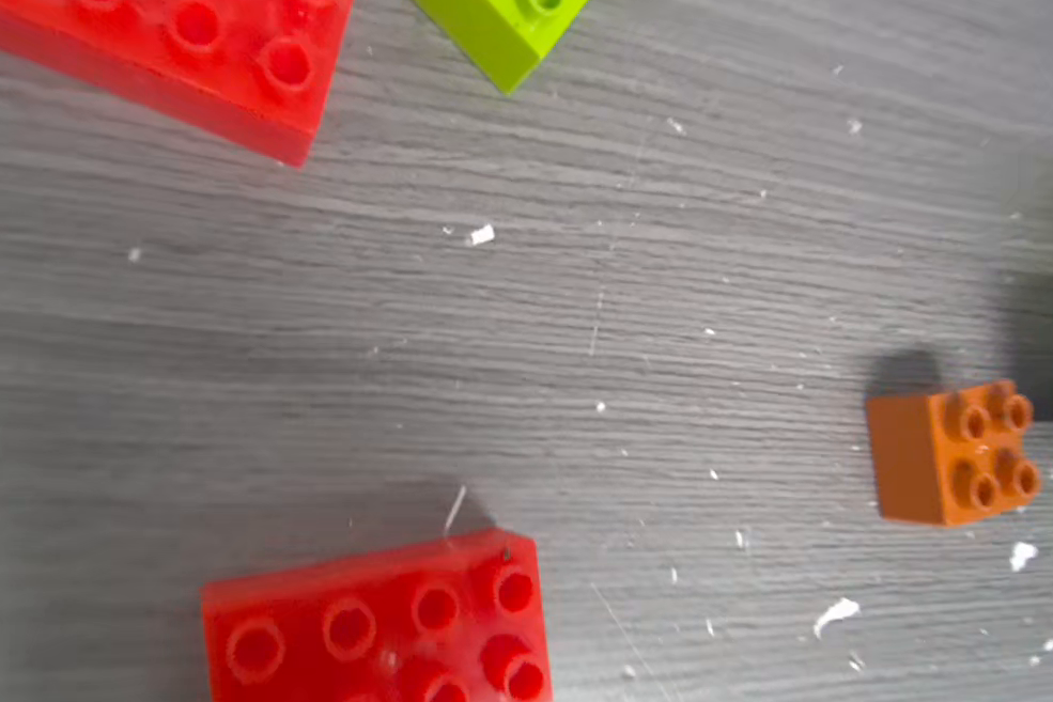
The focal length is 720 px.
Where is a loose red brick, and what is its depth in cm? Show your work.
Position in the image: (377, 660)
Edges: (211, 692), (545, 625)
Span in pixels = sqrt((545 - 211)^2 + (692 - 625)^2) = 341 px
Real span ≈ 6.1 cm
Distance = focal length * real span / span in pixels = 720 * 6.1 / 341 = 12.9 cm
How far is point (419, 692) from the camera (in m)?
0.125
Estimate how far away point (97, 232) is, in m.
0.134
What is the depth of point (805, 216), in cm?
19.3
